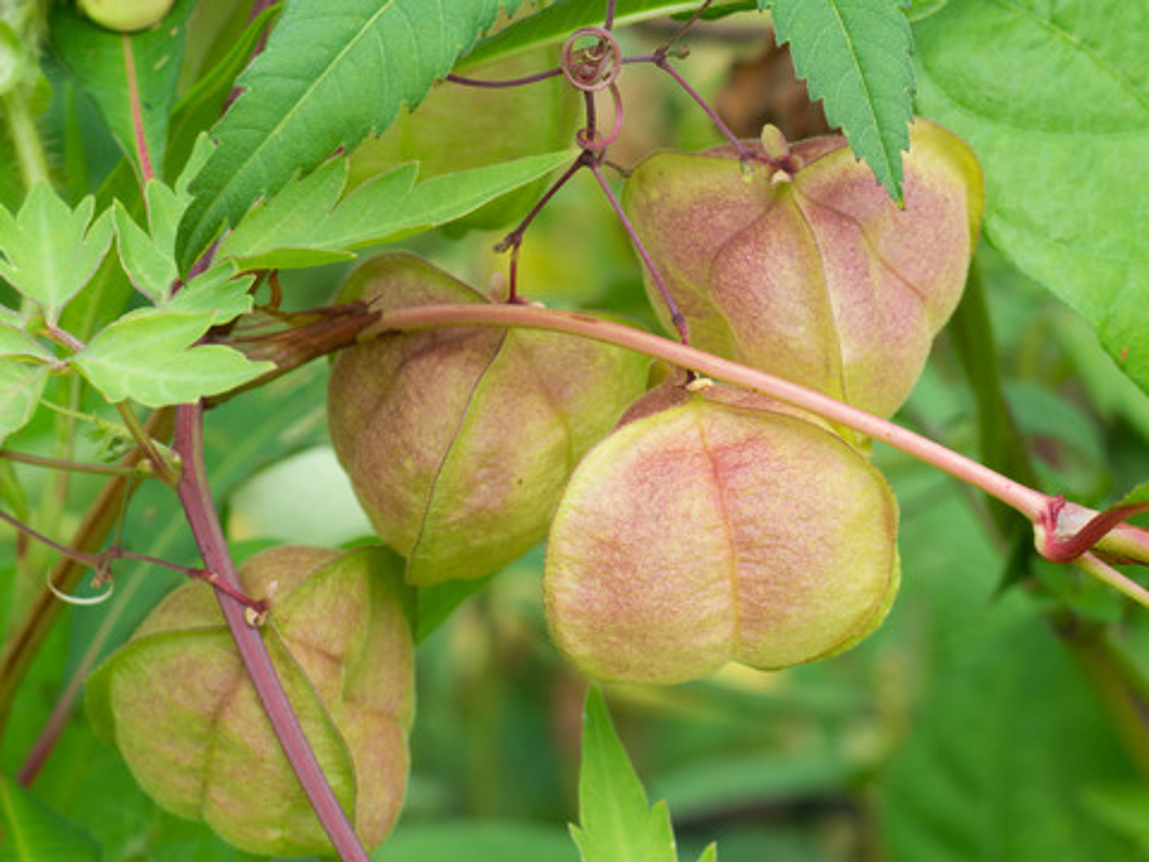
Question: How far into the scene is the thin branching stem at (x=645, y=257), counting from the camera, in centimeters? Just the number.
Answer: 21

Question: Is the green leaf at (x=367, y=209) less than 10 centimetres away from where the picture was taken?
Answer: no

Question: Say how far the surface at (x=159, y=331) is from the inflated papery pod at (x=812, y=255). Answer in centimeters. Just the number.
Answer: 6

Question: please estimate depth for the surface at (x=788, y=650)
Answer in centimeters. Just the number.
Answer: 21

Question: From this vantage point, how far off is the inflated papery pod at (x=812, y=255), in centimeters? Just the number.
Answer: 21

